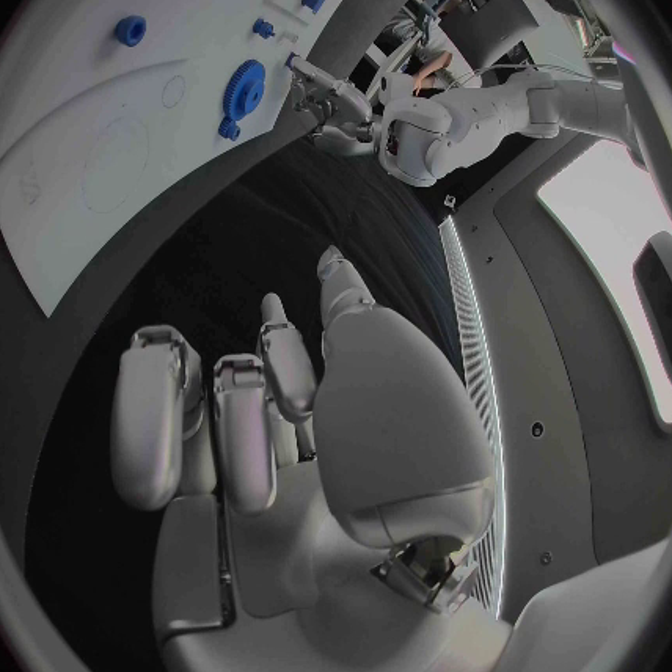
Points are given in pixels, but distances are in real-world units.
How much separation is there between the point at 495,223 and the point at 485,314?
1.14 meters

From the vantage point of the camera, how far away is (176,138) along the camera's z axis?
0.404 feet

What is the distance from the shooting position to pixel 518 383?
1.21 m

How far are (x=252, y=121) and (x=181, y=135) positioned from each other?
0.449ft

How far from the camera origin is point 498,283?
1.72 m

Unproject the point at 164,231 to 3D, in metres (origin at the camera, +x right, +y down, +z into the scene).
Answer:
(-0.211, -0.104, 0.198)

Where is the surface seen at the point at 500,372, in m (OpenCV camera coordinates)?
(1.290, 0.231, 1.373)

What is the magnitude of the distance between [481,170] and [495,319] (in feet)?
7.19

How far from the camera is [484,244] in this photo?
2086 mm

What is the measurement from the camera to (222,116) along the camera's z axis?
0.16 meters

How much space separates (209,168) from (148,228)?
10.9 centimetres

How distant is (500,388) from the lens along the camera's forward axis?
1.32 m

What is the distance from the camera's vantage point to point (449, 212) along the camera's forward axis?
3.08 m

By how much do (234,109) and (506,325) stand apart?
2.06 m

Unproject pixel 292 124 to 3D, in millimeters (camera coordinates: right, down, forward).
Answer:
(-97, -391, 391)

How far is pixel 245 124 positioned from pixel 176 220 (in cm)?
13.8

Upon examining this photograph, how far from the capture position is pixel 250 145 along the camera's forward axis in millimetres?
284

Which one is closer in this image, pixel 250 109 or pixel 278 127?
pixel 250 109

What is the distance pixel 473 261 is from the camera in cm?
213.6
